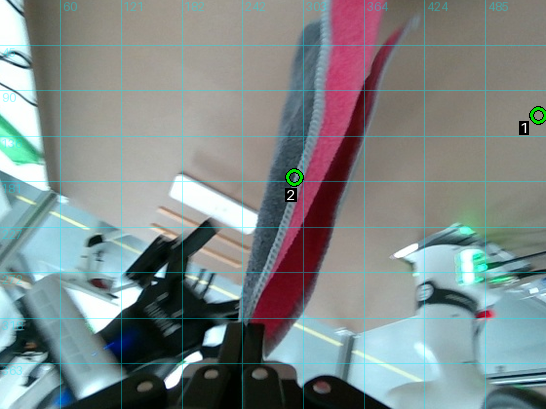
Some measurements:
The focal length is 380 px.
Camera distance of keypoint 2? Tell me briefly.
Estimated at 16.2 cm.

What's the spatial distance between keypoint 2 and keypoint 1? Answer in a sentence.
They're about 56.6 cm apart.

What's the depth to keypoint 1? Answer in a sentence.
The camera is 55.7 cm from keypoint 1.

